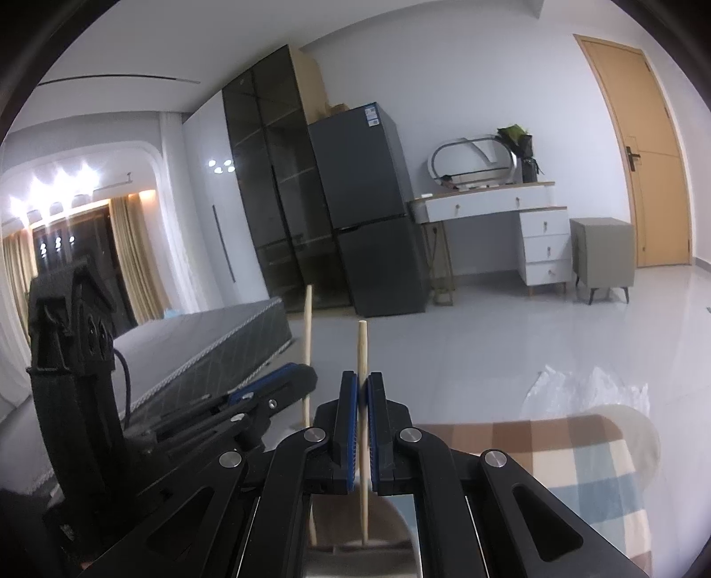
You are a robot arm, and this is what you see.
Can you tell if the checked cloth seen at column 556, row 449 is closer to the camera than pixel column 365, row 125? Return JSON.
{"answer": true}
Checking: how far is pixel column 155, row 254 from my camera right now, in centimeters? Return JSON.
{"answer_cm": 284.6}
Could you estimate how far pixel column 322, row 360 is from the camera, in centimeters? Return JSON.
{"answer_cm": 145.1}
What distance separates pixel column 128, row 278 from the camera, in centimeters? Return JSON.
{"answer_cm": 263.6}
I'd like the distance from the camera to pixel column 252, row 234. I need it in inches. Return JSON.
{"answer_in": 81.1}
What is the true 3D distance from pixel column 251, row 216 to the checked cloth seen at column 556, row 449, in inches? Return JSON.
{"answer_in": 90.0}
